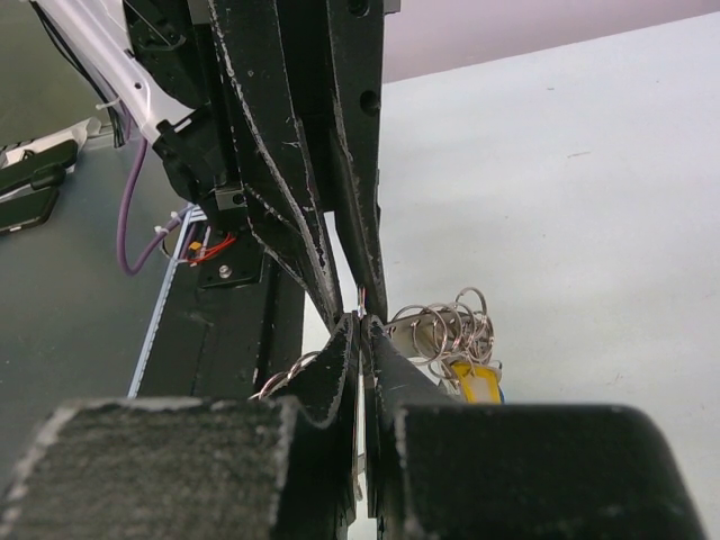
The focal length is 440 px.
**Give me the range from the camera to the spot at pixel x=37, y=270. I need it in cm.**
56.6

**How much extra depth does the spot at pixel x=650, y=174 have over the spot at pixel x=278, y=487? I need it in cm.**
41.8

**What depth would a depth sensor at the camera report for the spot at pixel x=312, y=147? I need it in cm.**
17.1

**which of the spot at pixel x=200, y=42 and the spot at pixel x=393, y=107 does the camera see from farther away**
spot at pixel x=393, y=107

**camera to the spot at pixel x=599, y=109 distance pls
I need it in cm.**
52.9

